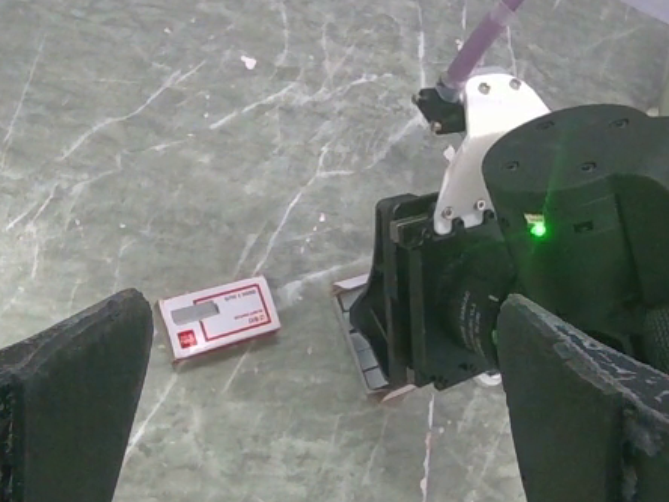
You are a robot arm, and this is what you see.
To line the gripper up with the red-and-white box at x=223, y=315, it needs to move 71 millimeters to the left.
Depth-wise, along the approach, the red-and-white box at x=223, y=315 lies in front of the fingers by 130 millimeters.
